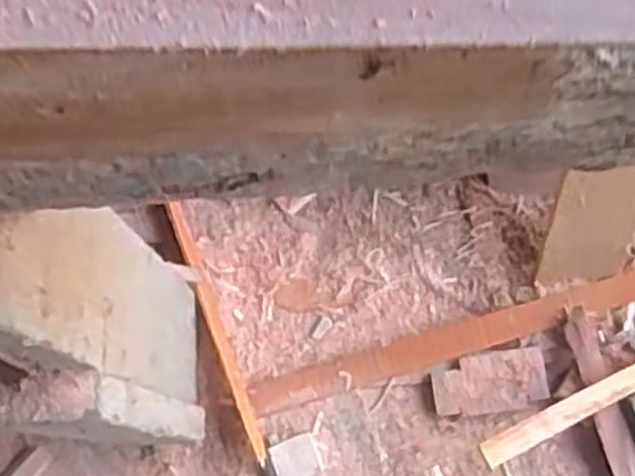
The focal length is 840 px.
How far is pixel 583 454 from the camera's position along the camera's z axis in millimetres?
804

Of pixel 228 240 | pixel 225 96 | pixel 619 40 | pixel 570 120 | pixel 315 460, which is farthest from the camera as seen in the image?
pixel 228 240

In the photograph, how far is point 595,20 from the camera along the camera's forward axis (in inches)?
6.23

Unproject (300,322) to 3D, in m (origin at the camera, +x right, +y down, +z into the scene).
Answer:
(-0.017, 0.085, 0.851)

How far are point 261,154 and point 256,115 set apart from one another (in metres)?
0.04

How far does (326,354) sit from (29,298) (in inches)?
16.75

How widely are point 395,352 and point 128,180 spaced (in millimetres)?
607

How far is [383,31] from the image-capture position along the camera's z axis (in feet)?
0.53

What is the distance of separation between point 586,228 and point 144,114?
0.66m

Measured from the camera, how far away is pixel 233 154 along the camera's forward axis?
9.41 inches

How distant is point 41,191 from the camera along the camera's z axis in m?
0.26

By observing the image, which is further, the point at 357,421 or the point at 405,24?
the point at 357,421

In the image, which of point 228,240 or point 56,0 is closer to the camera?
point 56,0

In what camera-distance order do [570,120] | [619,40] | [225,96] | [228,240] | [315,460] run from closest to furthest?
[619,40], [225,96], [570,120], [315,460], [228,240]

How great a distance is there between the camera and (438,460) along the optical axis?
0.81 metres

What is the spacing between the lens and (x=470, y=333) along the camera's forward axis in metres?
0.83

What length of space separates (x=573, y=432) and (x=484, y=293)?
16.1 centimetres

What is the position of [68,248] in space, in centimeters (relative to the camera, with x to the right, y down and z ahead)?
(-14.7, 0.6, 51.0)

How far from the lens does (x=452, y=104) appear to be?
0.20m

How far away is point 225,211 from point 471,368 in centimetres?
29.4

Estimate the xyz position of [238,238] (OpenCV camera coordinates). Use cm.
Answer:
(-8.1, 0.1, 87.3)

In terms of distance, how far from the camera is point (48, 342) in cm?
47.8

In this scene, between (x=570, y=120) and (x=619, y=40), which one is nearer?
(x=619, y=40)
